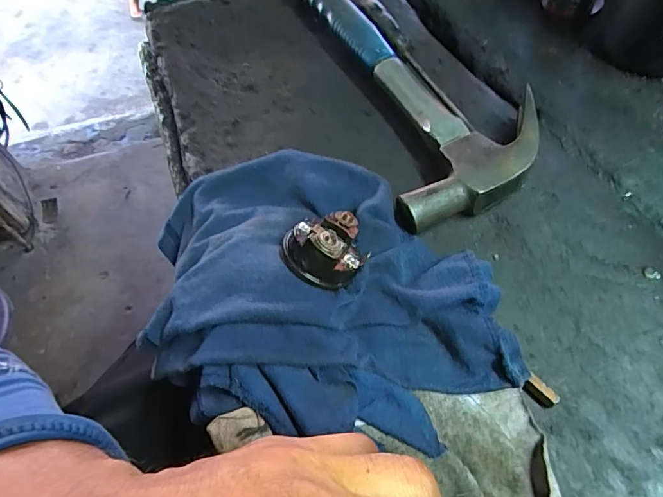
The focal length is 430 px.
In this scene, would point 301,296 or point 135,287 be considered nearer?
point 301,296

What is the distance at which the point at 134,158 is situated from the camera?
1629 millimetres

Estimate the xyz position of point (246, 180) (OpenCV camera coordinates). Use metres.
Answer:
(-0.062, -0.050, 0.309)

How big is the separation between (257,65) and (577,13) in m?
0.309

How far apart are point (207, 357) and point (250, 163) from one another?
0.147 meters

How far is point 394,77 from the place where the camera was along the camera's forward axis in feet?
1.132

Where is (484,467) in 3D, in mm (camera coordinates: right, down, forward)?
(71, 102, 199)

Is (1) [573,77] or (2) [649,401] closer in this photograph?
(2) [649,401]

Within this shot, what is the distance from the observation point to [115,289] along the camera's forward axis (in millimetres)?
1271

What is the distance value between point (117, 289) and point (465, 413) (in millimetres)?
1270

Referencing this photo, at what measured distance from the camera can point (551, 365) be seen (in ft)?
0.759

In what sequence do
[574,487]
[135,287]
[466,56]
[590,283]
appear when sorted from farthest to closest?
[135,287] → [466,56] → [590,283] → [574,487]

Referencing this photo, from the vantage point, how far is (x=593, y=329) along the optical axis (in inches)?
9.47

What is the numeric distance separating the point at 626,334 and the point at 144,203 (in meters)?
1.488

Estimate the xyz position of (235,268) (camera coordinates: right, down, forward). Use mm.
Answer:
(-57, 12, 250)

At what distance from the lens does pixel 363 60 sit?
1.225 ft

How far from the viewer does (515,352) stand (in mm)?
219

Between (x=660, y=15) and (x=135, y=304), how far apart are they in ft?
4.180

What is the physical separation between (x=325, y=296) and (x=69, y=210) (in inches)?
61.34

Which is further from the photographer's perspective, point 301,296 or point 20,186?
point 20,186

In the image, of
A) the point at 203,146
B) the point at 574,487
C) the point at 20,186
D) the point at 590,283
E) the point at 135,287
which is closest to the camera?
the point at 574,487

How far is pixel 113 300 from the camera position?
1.246 metres

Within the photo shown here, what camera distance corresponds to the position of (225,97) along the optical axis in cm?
39.6
